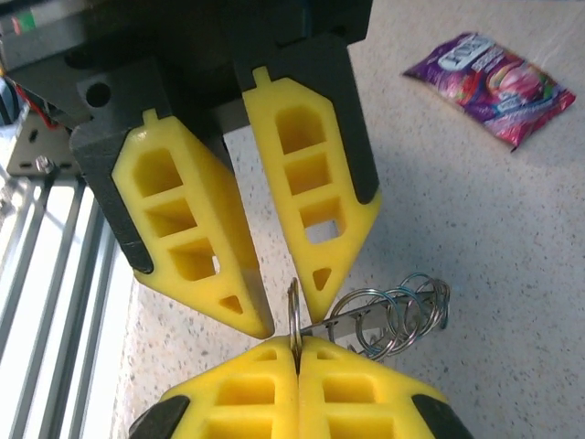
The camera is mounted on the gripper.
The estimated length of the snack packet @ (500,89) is 16 cm.
